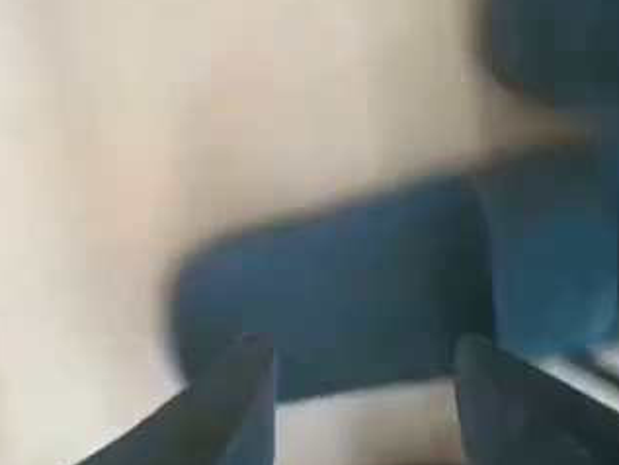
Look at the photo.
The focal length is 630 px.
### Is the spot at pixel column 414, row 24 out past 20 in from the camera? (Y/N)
N

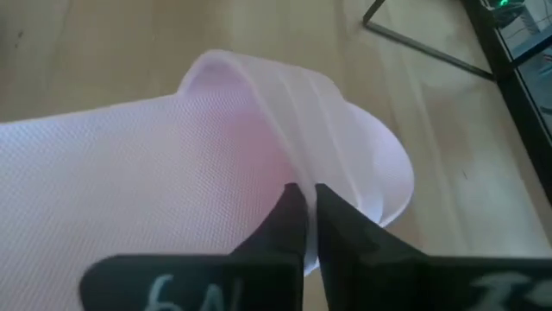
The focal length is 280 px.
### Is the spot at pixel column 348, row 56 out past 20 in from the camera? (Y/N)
N

